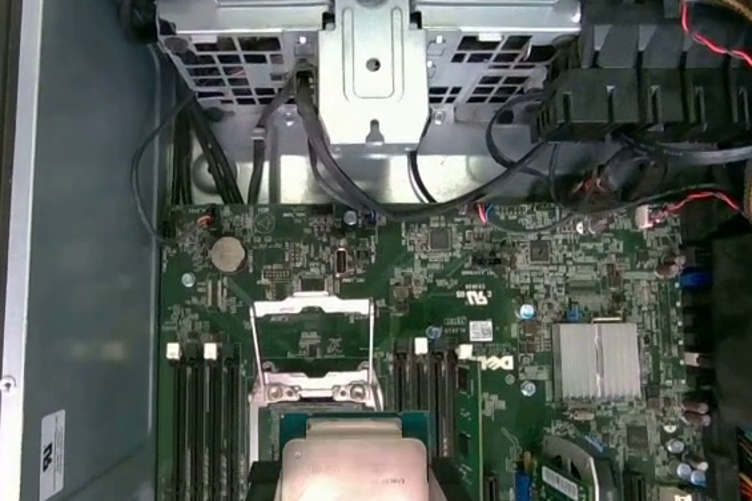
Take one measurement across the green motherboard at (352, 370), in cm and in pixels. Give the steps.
Real size ~ 29.9 cm
Endpoints: (159, 366), (684, 377)
Size in the image = sqrt((684 - 159)**2 + (377 - 366)**2) = 525 px
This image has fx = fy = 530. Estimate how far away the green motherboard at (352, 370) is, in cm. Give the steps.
Distance = focal length * real size / size in the image = 530 * 29.9 / 525 = 30.2 cm
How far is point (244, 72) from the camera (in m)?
0.279
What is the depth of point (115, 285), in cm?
24.9
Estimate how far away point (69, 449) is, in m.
0.204
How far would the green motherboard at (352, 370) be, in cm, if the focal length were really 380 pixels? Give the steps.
Distance = focal length * real size / size in the image = 380 * 29.9 / 525 = 21.6 cm
